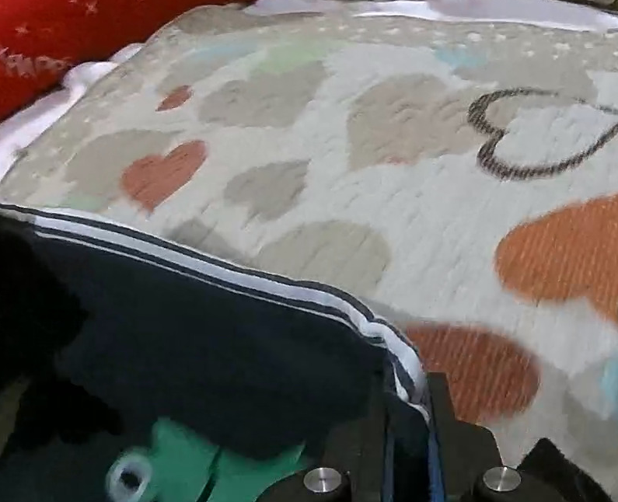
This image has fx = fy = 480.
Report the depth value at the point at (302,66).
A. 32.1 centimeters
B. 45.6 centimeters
B.
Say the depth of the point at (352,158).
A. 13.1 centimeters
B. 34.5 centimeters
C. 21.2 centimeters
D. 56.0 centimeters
B.
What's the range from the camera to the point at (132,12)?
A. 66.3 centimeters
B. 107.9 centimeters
A.
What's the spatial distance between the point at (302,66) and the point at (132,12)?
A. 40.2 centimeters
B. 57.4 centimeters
A.
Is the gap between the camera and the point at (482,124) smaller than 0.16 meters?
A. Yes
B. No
B.
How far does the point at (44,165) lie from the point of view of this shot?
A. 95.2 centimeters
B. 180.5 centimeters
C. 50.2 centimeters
C.
